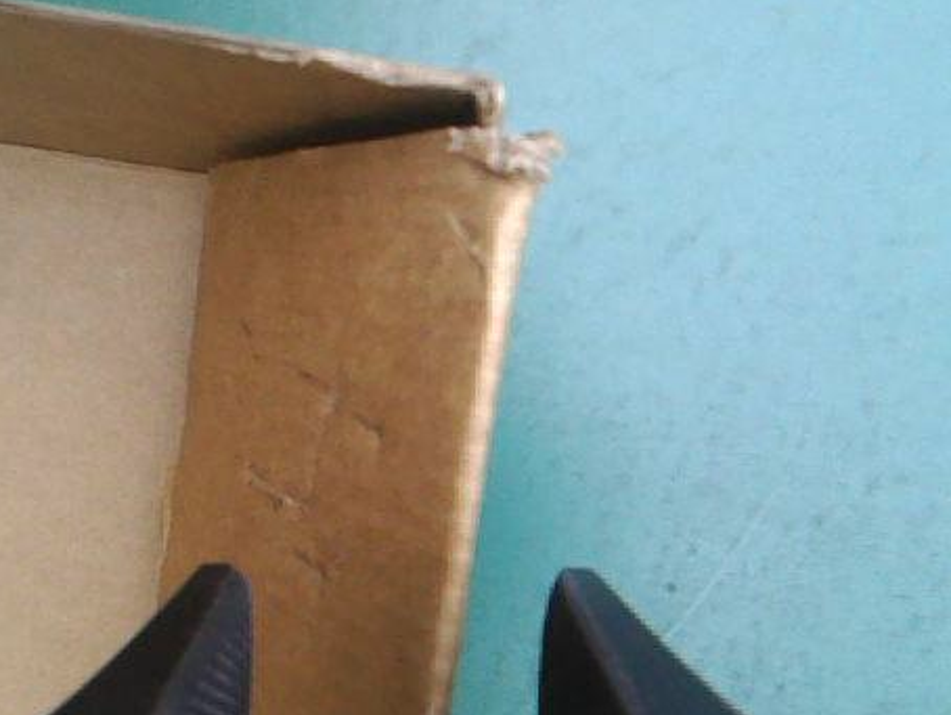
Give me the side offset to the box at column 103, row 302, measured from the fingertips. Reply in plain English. For the fingers to line up with the box at column 103, row 302, the hand should shift 62 millimeters to the left.
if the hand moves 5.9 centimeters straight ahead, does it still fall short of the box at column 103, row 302 yes
